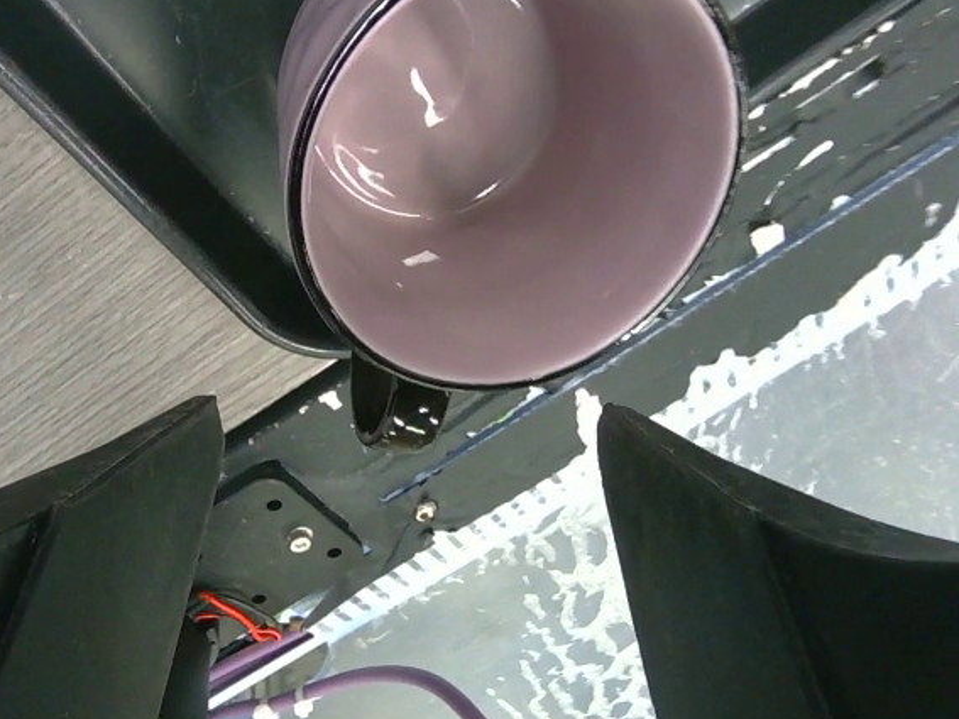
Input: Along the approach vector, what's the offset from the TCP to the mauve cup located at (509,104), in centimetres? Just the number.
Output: 9.2
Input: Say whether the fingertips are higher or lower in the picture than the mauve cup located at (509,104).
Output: lower
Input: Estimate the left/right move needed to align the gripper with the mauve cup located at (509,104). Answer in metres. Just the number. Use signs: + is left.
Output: -0.028
